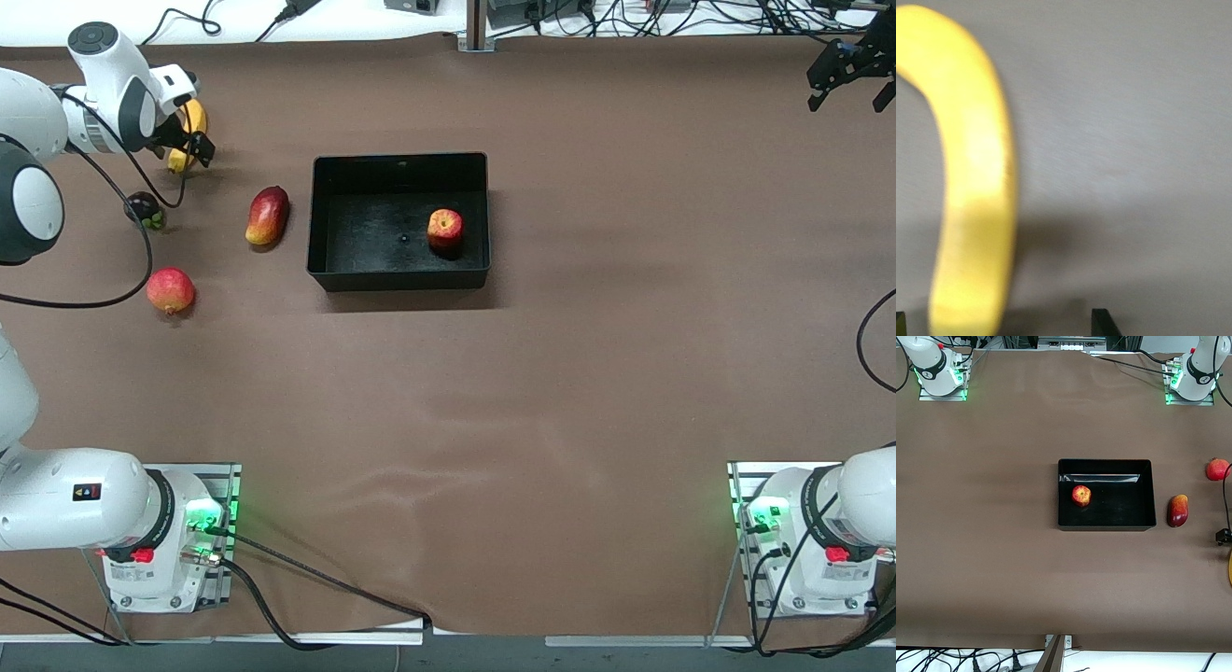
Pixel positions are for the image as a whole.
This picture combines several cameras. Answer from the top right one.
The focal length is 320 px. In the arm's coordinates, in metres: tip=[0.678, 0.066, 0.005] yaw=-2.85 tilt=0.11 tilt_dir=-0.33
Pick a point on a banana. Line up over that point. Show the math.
Banana: pixel (973, 187)
Where the gripper would land: (1000, 317)
Gap right in the image: about -0.009 m
Gap up in the image: about 0.068 m
Image right, in the arm's axes = (cos(yaw), sin(yaw)) = (cos(-2.85), sin(-2.85)) = (-0.958, -0.287)
Image up, in the arm's axes = (-sin(yaw), cos(yaw)) = (0.287, -0.958)
Move = gap right * image right + gap up * image up = -0.009 * (-0.958, -0.287) + 0.068 * (0.287, -0.958) = (0.028, -0.063) m
Target = tip + move = (0.678, 0.066) + (0.028, -0.063) = (0.706, 0.003) m
Length of the move = sqrt(0.028^2 + (-0.063)^2) = 0.069 m
Lined up before moving (within 0.02 m)? 0.069 >= 0.02, so no
